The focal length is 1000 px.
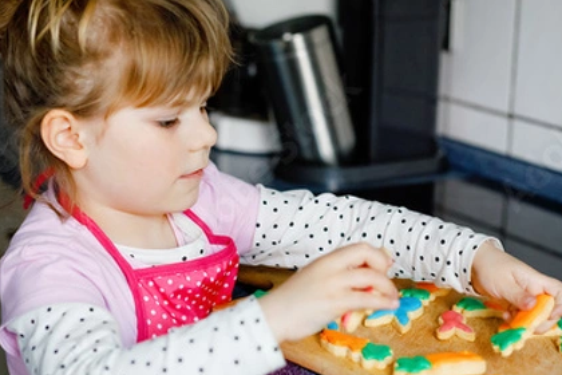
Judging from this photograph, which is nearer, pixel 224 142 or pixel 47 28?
pixel 47 28

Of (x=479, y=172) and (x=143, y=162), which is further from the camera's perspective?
(x=479, y=172)

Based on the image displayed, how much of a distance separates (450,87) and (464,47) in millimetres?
75

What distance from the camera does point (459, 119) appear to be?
159 cm

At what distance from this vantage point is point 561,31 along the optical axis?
1372 mm

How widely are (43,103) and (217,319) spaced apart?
0.27 m

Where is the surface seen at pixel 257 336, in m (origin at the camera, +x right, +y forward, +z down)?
(-0.02, 0.71, 0.11)

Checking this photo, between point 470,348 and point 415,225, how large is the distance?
0.61 ft

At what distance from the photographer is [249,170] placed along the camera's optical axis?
1.54m

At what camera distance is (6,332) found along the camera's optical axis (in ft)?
2.65

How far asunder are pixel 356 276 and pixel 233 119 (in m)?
0.91

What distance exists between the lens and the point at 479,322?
35.3 inches

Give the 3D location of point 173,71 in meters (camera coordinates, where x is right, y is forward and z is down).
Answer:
(-0.09, 0.84, -0.10)

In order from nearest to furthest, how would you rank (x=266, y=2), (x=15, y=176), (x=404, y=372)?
(x=404, y=372)
(x=15, y=176)
(x=266, y=2)

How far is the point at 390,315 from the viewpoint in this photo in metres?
0.89

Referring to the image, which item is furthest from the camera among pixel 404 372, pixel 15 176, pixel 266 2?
pixel 266 2

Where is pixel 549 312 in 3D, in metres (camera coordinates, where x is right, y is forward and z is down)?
(0.23, 0.84, 0.11)

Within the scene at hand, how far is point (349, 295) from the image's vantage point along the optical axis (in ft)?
2.45

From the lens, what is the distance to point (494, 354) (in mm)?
829

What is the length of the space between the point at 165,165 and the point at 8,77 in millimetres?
168

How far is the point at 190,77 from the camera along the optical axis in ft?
2.77

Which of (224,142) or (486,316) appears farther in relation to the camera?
(224,142)

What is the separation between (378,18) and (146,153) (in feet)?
2.31
